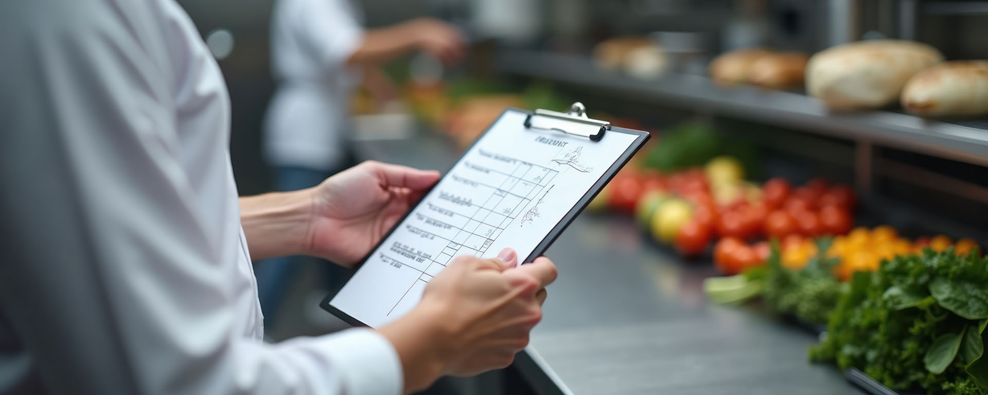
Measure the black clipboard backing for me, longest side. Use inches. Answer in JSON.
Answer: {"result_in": 14}
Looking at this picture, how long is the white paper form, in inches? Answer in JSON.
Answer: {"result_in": 14}
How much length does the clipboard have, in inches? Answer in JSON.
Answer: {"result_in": 15}
